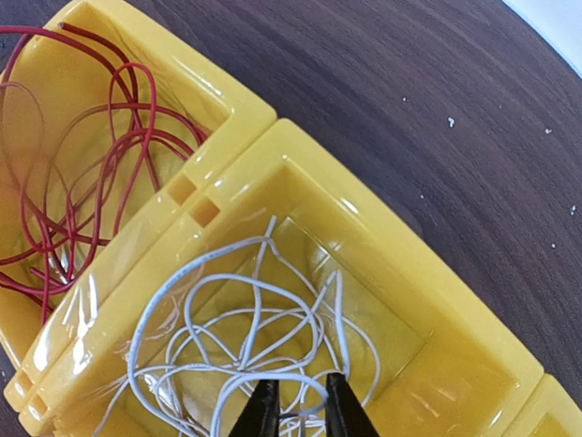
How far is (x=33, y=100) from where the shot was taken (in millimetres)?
110

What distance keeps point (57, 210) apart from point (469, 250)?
0.798 ft

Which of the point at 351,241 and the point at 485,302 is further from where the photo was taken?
the point at 485,302

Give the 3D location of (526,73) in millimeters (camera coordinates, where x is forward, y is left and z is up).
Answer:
(180, -180, 112)

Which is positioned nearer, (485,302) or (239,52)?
(485,302)

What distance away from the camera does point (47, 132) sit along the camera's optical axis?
0.13 meters

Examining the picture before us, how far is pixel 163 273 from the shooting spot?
0.08m

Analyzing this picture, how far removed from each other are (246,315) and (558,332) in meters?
0.20

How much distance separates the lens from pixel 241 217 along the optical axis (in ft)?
0.28

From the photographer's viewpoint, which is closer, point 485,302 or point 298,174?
point 298,174

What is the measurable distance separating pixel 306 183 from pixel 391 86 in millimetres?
128

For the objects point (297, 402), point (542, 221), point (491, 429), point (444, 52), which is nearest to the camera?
point (491, 429)

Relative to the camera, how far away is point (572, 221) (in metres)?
0.16

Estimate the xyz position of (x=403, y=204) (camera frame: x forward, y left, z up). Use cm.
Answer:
(16.2, -6.0, 0.7)

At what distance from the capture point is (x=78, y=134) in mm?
150

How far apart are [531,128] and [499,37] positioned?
3.25 inches

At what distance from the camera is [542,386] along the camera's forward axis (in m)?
0.07

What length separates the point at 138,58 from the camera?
11.4cm

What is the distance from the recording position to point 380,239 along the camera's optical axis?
0.08 meters

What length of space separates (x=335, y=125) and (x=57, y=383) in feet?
0.57

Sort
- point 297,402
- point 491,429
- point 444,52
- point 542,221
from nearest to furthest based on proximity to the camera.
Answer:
point 491,429 < point 297,402 < point 542,221 < point 444,52

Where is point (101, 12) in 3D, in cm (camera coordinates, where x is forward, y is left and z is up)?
(9.7, 7.9, 8.5)

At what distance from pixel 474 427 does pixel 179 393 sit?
0.14 metres
